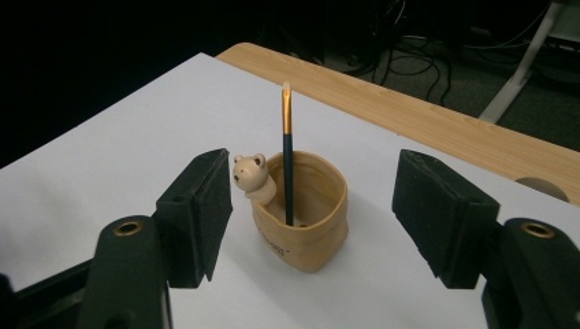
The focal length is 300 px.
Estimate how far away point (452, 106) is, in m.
1.38
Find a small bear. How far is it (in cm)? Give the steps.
Pixel: (252, 178)
Edge pixels: (244, 156), (263, 204)
Size in pixels = √((263 - 244)² + (204 - 156)²) = 52 px
True size ≈ 3.7 cm
Distance = focal length · true size / size in pixels = 300 · 3.7 / 52 = 21.3 cm
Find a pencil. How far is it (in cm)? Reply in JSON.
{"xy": [286, 92], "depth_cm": 23.5}
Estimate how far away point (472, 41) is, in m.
1.69
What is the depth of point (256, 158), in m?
0.21
